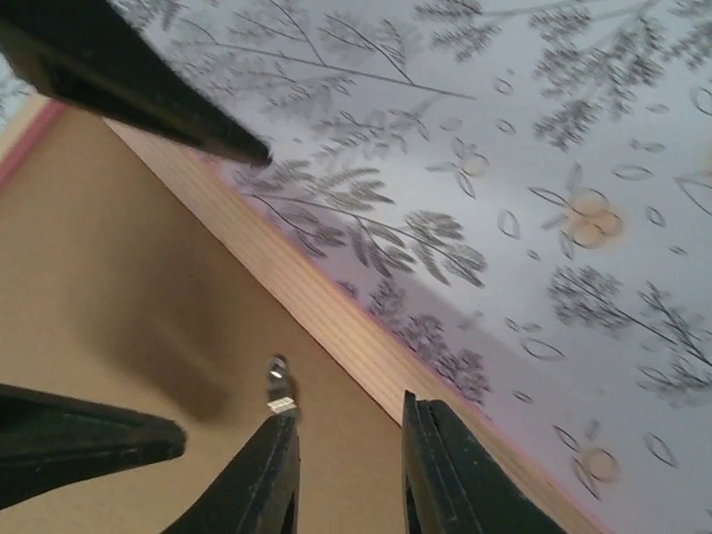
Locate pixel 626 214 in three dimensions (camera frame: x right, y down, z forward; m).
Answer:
(0.077, -0.015, 0.137)

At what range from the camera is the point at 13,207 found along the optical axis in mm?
221

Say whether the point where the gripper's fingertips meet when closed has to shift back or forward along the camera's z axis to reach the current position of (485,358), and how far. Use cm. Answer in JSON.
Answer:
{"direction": "forward", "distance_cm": 4.5}

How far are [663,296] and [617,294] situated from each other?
0.035 feet

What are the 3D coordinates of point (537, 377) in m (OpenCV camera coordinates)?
(0.050, 0.031, 0.133)

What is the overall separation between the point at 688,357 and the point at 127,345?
17.9 centimetres

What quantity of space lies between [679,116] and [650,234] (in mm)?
37

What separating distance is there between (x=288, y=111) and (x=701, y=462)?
172 millimetres

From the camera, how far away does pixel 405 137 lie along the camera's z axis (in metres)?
0.169

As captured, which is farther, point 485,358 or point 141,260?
point 141,260

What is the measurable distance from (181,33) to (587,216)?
7.94 inches

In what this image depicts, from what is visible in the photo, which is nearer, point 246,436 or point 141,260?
point 246,436

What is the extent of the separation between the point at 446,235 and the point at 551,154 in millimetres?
40

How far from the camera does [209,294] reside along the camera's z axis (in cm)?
16.8

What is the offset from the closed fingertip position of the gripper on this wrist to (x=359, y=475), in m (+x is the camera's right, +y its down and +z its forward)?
(0.002, 0.024, 0.039)

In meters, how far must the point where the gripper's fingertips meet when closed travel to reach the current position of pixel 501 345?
0.063

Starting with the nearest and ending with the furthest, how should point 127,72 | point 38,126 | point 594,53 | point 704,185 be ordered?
point 127,72, point 704,185, point 594,53, point 38,126

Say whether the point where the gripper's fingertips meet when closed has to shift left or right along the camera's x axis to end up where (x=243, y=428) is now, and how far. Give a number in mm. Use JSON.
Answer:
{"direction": "left", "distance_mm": 34}

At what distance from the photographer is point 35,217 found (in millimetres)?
215

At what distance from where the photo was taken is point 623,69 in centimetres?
14.9

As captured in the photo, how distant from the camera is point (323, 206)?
0.173 metres

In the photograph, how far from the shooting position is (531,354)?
13.6 centimetres

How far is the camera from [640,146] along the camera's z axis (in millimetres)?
141

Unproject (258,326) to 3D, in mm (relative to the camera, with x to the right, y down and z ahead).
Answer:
(-32, 20, 158)

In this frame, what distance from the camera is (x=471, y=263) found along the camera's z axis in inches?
5.85

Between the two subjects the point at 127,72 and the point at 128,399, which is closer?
the point at 127,72

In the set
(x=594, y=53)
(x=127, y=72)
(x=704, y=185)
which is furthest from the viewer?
(x=594, y=53)
